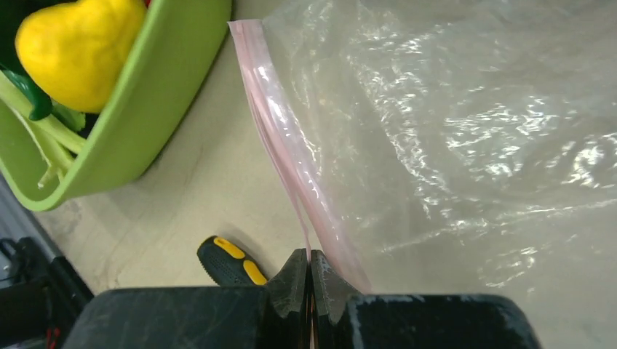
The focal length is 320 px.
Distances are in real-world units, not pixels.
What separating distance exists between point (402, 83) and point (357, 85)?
1.21 inches

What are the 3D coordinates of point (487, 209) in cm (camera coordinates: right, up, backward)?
(10.0, -1.8, -18.1)

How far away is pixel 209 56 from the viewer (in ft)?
0.840

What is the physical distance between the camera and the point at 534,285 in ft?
0.557

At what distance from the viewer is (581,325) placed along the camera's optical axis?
0.160m

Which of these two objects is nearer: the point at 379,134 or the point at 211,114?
the point at 379,134

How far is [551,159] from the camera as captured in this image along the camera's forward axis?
16.9 cm

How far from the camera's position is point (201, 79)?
265 mm

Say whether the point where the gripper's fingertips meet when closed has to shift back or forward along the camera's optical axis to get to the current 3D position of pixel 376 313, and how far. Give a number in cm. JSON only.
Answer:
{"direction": "back", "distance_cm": 11.4}

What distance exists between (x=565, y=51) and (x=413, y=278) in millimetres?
153

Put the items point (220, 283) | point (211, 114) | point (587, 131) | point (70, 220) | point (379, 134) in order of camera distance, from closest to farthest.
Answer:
point (587, 131) < point (379, 134) < point (220, 283) < point (211, 114) < point (70, 220)

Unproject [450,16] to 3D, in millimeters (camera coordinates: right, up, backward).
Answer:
(85, 101, -196)

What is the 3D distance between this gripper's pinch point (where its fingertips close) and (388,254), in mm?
79

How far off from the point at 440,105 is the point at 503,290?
0.114 m

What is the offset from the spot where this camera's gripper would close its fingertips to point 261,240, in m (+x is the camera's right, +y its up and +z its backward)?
(-0.040, -0.014, -0.107)

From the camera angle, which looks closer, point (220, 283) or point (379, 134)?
point (379, 134)

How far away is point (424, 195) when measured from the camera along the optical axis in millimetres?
197

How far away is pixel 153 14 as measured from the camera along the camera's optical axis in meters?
0.195

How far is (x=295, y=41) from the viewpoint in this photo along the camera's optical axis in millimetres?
243

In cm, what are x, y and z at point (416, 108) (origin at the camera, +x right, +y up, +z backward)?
(6.6, 4.5, -20.2)

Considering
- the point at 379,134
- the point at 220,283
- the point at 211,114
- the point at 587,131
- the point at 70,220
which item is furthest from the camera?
the point at 70,220

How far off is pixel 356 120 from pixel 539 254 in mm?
133

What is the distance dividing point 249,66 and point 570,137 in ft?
0.713

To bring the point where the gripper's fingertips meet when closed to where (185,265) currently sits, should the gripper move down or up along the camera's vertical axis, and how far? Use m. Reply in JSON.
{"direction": "down", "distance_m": 0.044}

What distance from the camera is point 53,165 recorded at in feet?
0.904

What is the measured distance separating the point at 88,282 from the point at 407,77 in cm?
40.3

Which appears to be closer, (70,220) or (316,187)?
(316,187)
